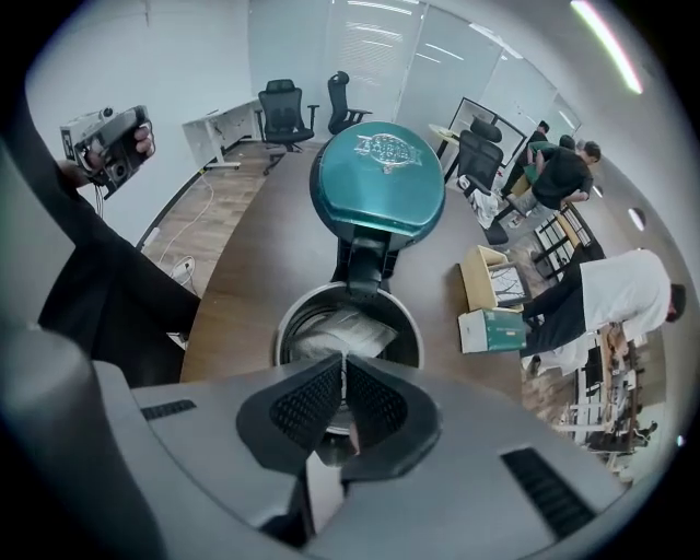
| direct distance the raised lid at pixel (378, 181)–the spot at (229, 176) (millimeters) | 2508 |
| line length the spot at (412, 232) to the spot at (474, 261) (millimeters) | 391 |
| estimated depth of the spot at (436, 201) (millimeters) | 89 |
